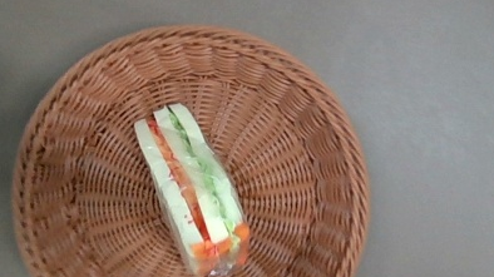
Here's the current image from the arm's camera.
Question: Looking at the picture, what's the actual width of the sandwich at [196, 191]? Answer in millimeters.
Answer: 53 millimeters

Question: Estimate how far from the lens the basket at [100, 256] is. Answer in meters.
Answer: 0.445 meters

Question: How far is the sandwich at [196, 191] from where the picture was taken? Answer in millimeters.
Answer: 346 millimeters

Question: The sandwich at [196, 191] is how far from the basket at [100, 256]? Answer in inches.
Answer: 6.0 inches

